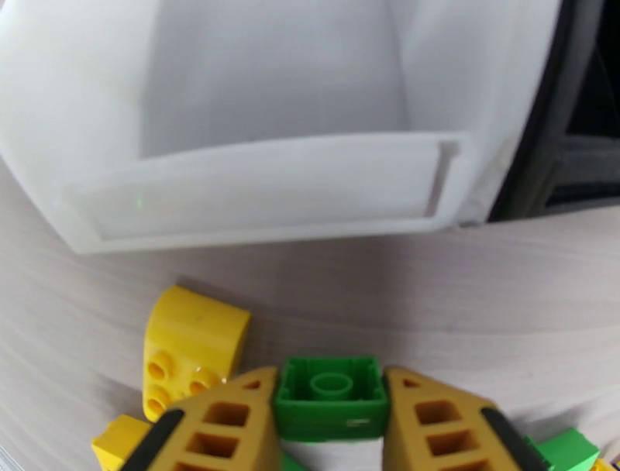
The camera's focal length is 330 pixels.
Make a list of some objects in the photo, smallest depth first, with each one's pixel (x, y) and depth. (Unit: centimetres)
yellow toy brick: [111, 448]; 8.3 cm
yellow curved toy brick: [194, 342]; 9.2 cm
white plastic bin: [134, 124]; 9.9 cm

